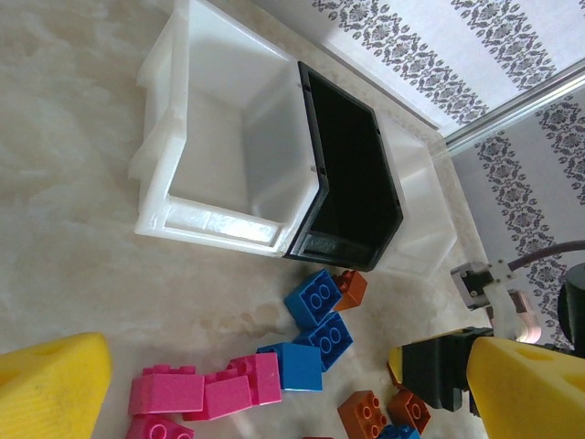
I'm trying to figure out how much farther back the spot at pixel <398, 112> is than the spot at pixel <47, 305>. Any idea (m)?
approximately 0.50m
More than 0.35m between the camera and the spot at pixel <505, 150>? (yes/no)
yes
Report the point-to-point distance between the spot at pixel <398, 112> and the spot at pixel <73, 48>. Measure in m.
approximately 0.57m
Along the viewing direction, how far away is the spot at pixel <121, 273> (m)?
approximately 0.23m
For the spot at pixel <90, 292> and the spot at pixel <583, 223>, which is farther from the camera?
the spot at pixel <583, 223>
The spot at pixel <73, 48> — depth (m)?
approximately 0.27m
